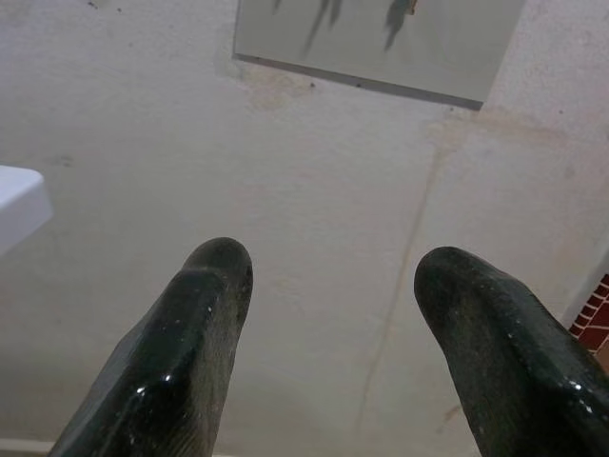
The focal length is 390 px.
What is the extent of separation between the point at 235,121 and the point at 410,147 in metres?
0.227

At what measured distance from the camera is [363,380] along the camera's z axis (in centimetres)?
71.5

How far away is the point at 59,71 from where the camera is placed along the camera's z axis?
45.6 cm

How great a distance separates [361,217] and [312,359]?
11.25 inches

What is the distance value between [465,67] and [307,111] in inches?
7.62

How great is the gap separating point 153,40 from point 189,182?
0.175 m

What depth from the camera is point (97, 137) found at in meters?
0.493

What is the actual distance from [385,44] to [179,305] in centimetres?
45.0

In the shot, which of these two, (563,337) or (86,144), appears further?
(86,144)

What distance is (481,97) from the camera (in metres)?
0.479

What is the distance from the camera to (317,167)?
0.520 m

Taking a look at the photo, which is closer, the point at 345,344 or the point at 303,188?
the point at 303,188

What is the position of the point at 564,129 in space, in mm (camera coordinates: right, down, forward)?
(332, -125, 504)

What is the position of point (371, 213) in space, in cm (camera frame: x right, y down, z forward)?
(8.9, -1.8, 55.5)

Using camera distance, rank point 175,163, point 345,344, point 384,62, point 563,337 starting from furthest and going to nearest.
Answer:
point 345,344
point 175,163
point 384,62
point 563,337

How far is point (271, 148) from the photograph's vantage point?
1.659 ft

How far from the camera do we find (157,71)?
1.499 ft

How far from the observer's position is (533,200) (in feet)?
1.810

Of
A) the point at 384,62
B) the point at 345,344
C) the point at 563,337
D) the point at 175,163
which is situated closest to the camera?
the point at 563,337

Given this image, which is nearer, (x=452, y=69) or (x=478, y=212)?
(x=452, y=69)

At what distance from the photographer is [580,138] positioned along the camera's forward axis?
51.1 centimetres

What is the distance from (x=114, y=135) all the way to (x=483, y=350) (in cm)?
52.3

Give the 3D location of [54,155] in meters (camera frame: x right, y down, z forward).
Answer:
(-0.330, -0.092, 0.503)
